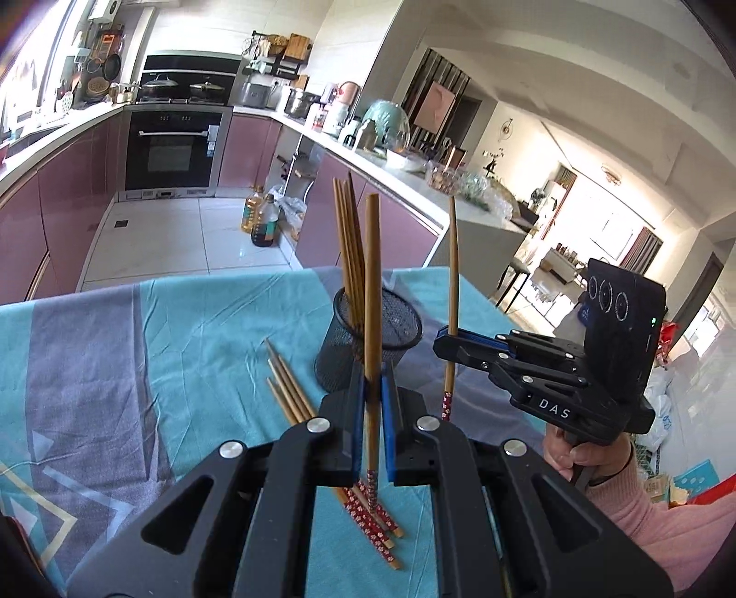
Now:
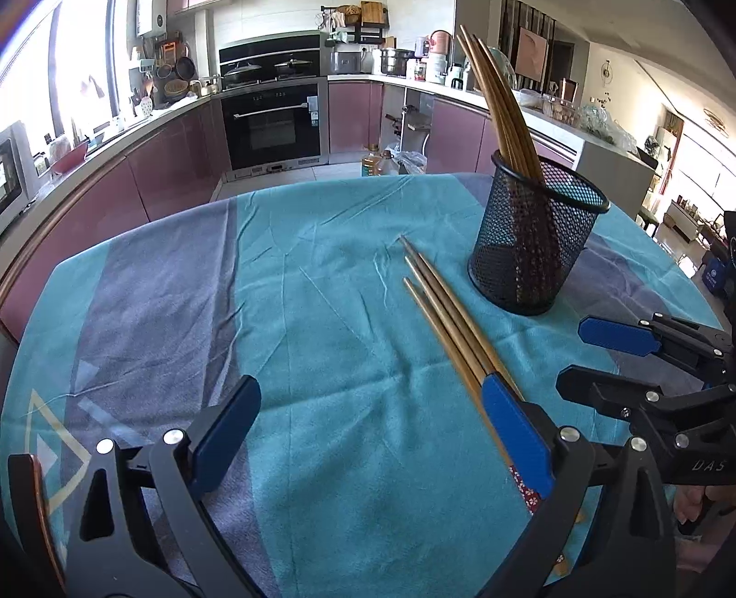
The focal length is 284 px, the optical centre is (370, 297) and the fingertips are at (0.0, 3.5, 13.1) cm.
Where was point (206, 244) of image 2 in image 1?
[119, 333]
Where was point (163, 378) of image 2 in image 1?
[110, 452]
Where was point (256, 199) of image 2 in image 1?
[155, 290]
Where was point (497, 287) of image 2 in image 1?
[335, 382]
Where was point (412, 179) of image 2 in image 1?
[280, 278]
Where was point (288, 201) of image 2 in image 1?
[181, 295]
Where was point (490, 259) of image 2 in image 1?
[331, 359]
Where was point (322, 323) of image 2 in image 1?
[214, 413]
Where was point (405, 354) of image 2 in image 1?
[270, 436]
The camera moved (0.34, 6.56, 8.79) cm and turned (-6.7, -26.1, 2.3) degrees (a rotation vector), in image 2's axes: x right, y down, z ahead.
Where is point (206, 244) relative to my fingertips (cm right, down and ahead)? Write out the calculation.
Match in image 1: (119, 333)
Lens distortion: too large to triangulate
Depth by eye: about 23.0 cm
Right of the camera: about -15.2 cm
Down from the camera: about -5.0 cm
Offset = (right, down, depth) - fingertips = (-15.2, -5.0, 23.0) - (0.0, 3.5, 13.1) = (-15.2, -8.5, 9.9) cm
Between the fingers? no
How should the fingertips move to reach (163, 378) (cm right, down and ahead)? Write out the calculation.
Match in image 1: (110, 452)
Lens distortion: too large to triangulate
Depth by eye: about 14.3 cm
Right of the camera: about -13.5 cm
Down from the camera: about 5.3 cm
Offset = (right, down, depth) - fingertips = (-13.5, 5.3, 14.3) - (0.0, 3.5, 13.1) = (-13.5, 1.8, 1.2) cm
Between the fingers? no
